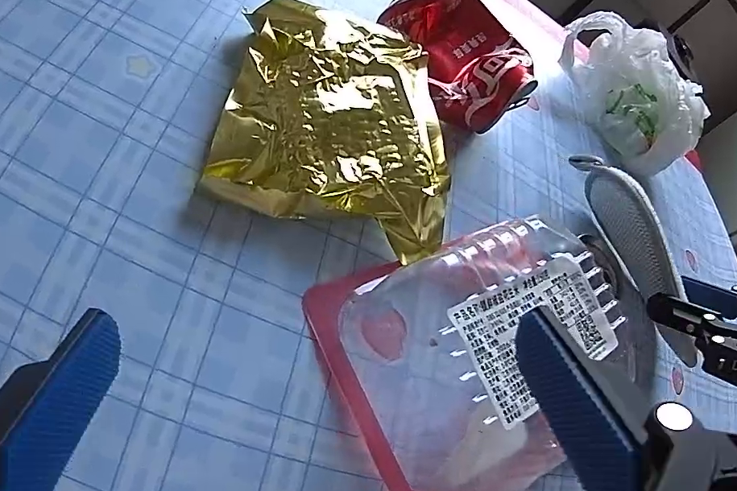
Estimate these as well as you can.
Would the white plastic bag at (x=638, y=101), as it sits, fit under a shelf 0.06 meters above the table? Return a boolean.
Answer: false
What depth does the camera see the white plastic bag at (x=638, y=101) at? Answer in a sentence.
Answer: I'd estimate 0.393 meters.
